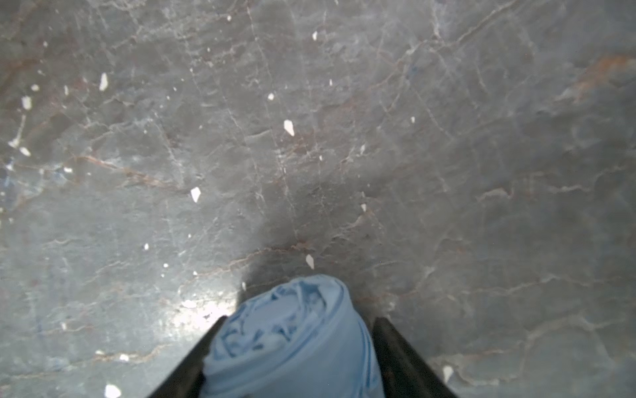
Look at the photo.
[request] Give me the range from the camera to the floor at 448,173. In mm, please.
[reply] Its depth is about 98 mm.
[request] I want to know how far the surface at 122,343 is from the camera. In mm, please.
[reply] Maybe 106 mm.
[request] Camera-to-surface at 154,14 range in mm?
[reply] About 98 mm from the camera.
